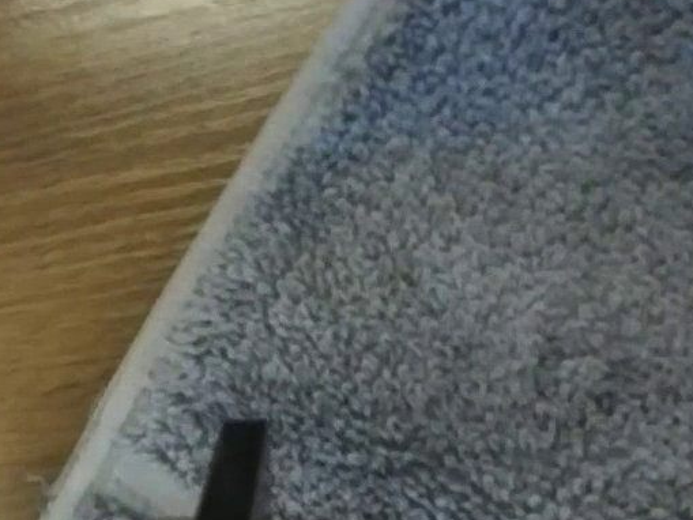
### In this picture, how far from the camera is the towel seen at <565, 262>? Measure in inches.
The depth is 7.1 inches.

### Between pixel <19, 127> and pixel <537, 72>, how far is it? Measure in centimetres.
I'd say 10.0 centimetres.

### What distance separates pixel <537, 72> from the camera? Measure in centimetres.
About 17.7 centimetres from the camera.

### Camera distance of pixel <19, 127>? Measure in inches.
Depth: 7.9 inches.

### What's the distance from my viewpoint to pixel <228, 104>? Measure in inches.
I'd say 7.6 inches.

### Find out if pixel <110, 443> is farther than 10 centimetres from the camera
yes

